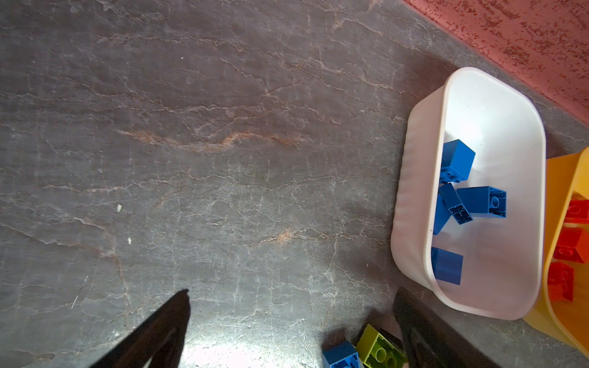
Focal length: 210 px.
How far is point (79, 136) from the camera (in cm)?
18.5
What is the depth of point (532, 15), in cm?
29.6
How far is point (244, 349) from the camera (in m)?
0.204
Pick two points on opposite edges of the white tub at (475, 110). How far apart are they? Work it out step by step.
Physical size ≈ 24.4 cm
Opposite edges: (459, 310), (489, 75)
Size in pixels = √((489 − 459)² + (310 − 75)²) = 237 px
